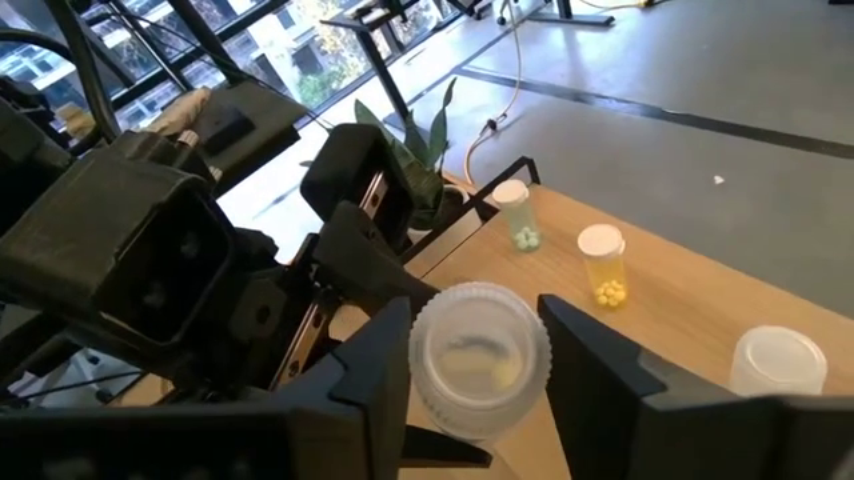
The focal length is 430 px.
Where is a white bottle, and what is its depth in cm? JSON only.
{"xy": [778, 363], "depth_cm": 18.7}
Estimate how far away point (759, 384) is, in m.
0.189
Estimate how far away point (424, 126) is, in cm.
270.5
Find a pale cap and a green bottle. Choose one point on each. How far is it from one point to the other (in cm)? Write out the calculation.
Pale cap: pixel (477, 359), depth ≈ 9.4 cm
Green bottle: pixel (518, 218), depth ≈ 34.9 cm
Gap across the image ≈ 7.2 cm
Depth gap = 34.9 - 9.4 = 25.5 cm
Straight-line distance = √(gap across the image² + depth gap²) = √(7.2² + 25.5²) = 26.5 cm
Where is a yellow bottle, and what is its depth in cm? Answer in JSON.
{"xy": [602, 264], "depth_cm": 27.0}
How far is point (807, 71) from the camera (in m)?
1.772
